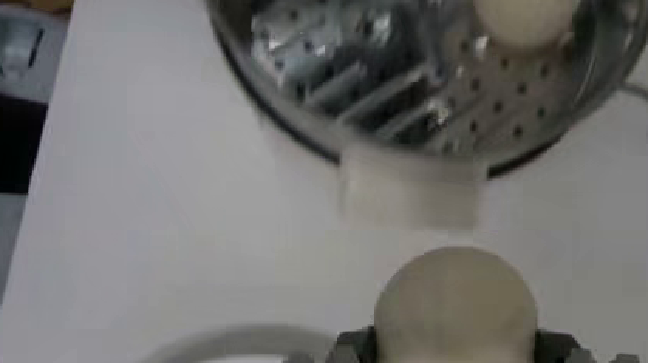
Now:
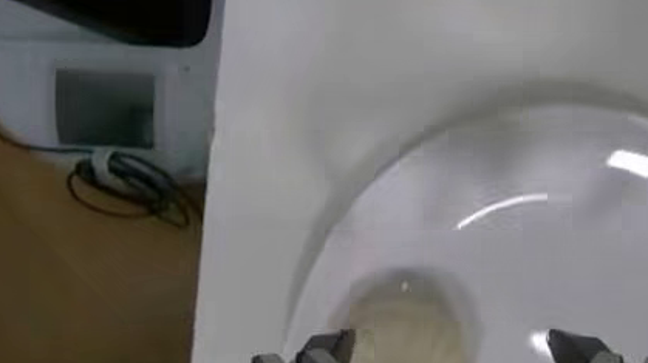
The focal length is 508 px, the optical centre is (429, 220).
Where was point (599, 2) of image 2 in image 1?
[299, 266]
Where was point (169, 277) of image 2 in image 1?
out of view
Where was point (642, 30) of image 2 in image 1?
[328, 286]
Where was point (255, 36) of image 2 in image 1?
[35, 285]
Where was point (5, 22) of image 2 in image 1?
out of view
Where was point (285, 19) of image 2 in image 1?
[61, 273]
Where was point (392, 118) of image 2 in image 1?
[139, 349]
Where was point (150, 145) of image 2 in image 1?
out of view
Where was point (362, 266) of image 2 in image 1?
out of view
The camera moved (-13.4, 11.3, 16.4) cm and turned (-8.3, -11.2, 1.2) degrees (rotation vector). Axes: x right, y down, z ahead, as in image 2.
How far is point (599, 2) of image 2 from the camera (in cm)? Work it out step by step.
Match in image 1: (299, 266)
Lens distortion: small
Corrected for the turn = (299, 266) rotated by (8.3, 11.2, -1.2) degrees = (402, 193)
Parallax in x = 402 - 599 = -197 px
Pixels from centre = 402 - 429 = -27 px
Depth = (focal length * move right - pixels from centre * move ahead) / parallax = (508 * (-13.4) - (-27) * 16.4) / (-197) = (-6807.2 - (-442.8)) / (-197) = -6364.4 / (-197) = 32.3 cm
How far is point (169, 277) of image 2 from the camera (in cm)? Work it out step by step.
Match in image 1: out of view, so can't triangulate
Estimated depth: about 102.1 cm
